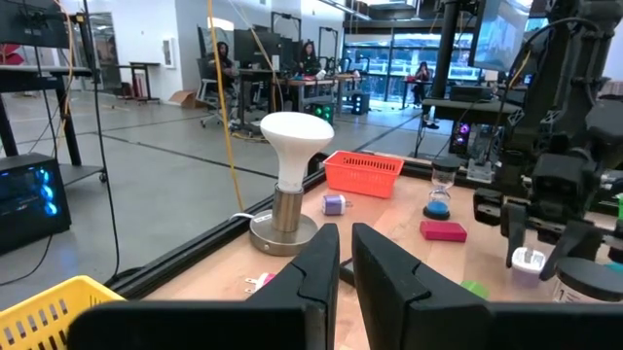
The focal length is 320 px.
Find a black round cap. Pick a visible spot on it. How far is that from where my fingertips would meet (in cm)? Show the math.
Where the fingertips would meet: pixel (343, 234), depth: about 11.0 cm
Black round cap: pixel (446, 164), depth: about 52.3 cm
Forward = object depth - fingertip depth = 52.3 - 11.0 = 41.3 cm
Right of the fingertips: about 21.0 cm
Down from the fingertips: about -4.3 cm
Distance = sqrt(forward^2 + right^2 + down^2) = sqrt(41.3^2 + 21.0^2 + (-4.3)^2) = 46.5 cm
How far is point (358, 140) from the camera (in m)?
3.597
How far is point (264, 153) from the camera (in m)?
3.640
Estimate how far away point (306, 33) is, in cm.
507.5
